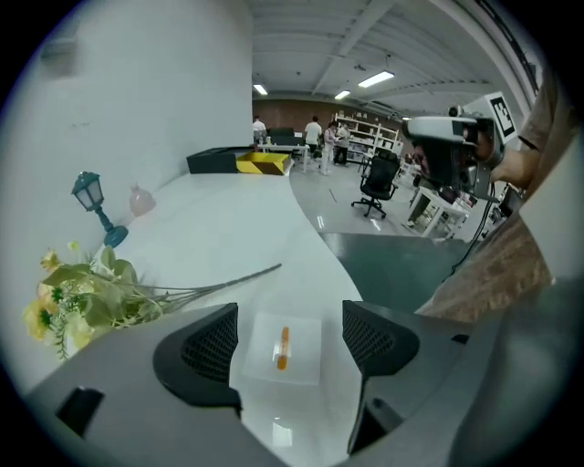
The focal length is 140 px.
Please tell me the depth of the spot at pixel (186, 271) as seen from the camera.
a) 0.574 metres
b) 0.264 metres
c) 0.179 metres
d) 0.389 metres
c

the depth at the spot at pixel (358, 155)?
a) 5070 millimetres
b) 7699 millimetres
a

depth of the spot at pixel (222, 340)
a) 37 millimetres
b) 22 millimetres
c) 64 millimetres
c

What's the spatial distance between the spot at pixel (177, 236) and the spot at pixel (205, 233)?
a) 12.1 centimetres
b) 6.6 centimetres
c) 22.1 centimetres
b

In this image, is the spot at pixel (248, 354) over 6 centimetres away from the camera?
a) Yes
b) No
a

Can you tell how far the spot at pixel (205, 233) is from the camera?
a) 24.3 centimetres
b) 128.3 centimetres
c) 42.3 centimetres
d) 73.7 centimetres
a

